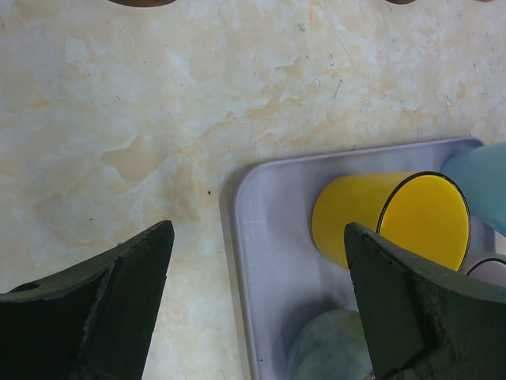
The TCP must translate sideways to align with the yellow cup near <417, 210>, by 5 inches right.
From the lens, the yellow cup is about 10 inches away.
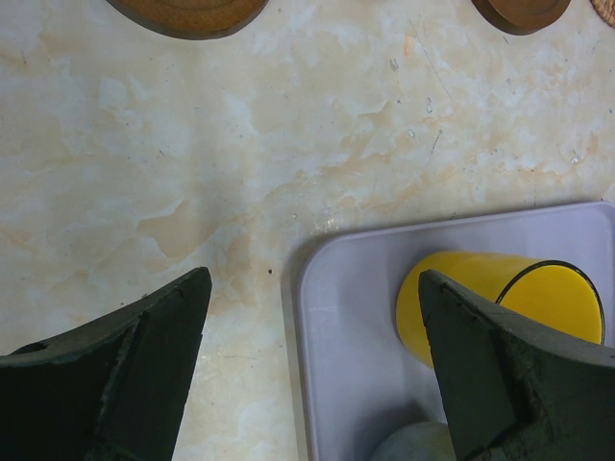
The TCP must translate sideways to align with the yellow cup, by 6 inches right.
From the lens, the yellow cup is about 9 inches away.
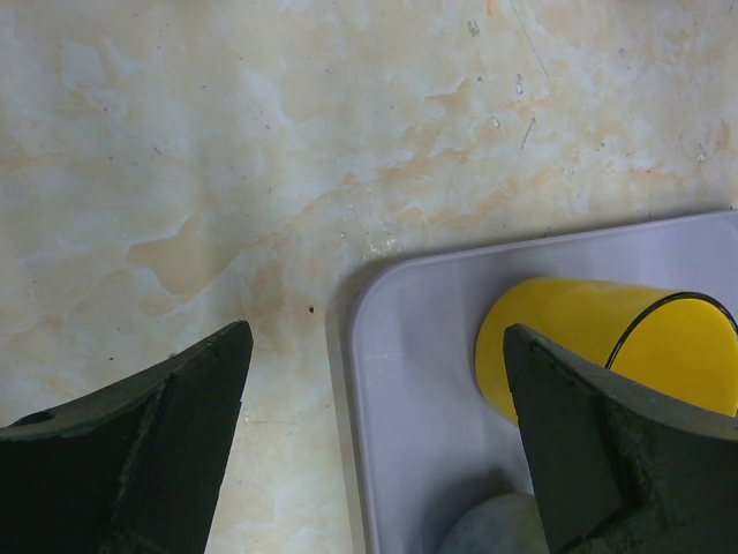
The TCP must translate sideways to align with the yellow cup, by 5 inches right.
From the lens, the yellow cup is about 8 inches away.
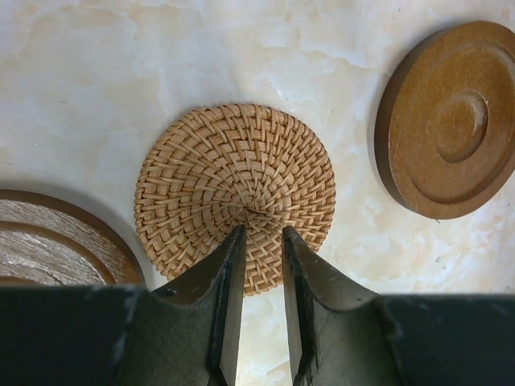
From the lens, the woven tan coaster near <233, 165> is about 6 inches away.
